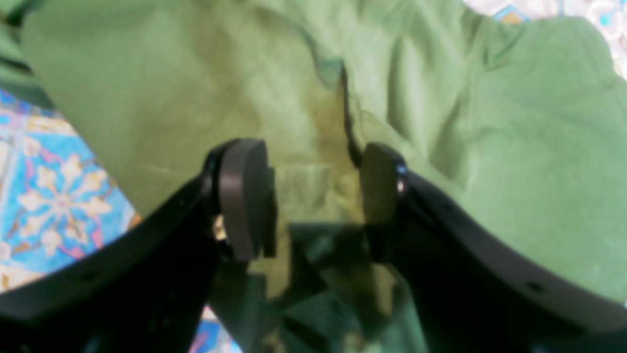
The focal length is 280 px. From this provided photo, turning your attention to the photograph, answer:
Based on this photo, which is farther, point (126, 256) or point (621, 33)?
point (621, 33)

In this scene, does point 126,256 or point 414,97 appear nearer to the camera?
point 126,256

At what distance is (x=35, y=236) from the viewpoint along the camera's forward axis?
0.176 m

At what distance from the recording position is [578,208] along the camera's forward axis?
0.162 meters

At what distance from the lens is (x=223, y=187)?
0.084 metres

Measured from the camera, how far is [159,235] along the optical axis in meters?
0.067

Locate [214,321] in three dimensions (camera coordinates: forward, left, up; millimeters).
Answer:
(163, 58, -84)

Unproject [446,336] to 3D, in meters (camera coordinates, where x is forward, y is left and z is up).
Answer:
(0.070, -0.033, -0.040)

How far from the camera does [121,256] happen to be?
6.0 cm

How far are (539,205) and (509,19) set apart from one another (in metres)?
0.120

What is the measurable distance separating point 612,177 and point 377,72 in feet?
0.492

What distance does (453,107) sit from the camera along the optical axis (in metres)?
0.175

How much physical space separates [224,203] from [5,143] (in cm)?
21.3

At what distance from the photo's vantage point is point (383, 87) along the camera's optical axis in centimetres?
18.0

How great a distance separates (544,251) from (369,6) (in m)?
0.184

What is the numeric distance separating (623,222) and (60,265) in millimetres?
336

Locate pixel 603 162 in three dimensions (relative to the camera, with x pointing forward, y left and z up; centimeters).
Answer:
(16.5, -17.0, 0.8)

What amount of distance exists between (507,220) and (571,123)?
0.072 metres

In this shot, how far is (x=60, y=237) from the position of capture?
175 millimetres

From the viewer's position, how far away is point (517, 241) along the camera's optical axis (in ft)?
0.526
